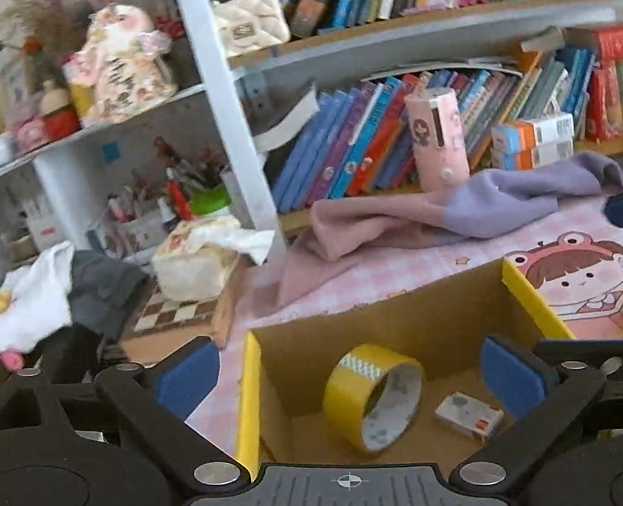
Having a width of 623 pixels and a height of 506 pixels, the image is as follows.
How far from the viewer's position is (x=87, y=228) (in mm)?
876

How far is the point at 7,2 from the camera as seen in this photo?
702 mm

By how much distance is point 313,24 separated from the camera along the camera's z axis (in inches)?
25.73

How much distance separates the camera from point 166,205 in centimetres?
86.8

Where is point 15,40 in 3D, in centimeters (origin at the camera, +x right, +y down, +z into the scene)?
(-70.9, -48.0, 80.6)

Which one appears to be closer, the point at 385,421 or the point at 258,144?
the point at 385,421

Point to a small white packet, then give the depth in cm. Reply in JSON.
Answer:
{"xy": [469, 414], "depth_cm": 35.7}

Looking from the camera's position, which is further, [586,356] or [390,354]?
[390,354]

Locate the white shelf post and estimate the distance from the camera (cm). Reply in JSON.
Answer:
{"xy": [217, 80], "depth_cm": 62.3}

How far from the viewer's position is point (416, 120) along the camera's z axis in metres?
0.658

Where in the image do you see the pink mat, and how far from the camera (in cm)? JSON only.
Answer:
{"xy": [387, 280], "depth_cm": 60.9}

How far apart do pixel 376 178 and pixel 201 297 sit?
0.368 m

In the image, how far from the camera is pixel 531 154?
2.238ft

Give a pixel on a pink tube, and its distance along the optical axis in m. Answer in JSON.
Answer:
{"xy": [438, 141], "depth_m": 0.651}

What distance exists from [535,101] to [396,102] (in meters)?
0.256

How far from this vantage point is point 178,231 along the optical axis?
2.064 feet

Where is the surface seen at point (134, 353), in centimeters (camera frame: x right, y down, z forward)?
(-24.2, 13.8, 57.6)

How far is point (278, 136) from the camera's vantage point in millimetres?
704

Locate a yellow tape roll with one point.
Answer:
(375, 399)

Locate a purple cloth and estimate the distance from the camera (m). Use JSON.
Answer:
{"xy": [447, 208], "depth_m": 0.606}

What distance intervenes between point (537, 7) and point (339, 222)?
0.466 metres

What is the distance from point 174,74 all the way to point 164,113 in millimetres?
270

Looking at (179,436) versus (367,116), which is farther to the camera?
(367,116)
